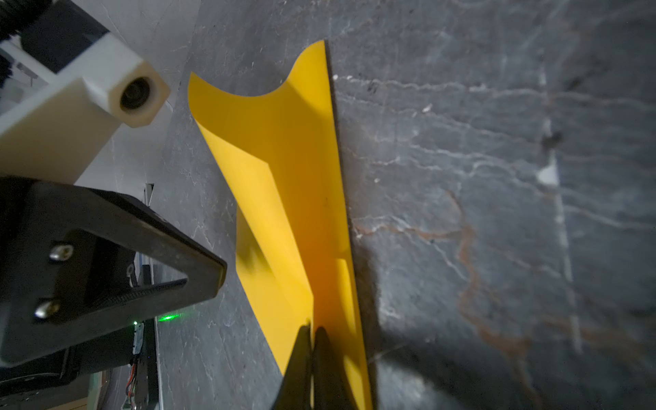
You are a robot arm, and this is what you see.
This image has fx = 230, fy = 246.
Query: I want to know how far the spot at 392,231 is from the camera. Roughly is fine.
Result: Approximately 8 centimetres
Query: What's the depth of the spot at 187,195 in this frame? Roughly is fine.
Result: Approximately 27 centimetres
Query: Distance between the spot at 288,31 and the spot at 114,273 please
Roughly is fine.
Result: Approximately 17 centimetres
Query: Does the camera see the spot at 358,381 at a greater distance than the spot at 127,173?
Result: Nope
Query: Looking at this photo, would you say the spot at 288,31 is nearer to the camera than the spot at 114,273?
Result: Nope
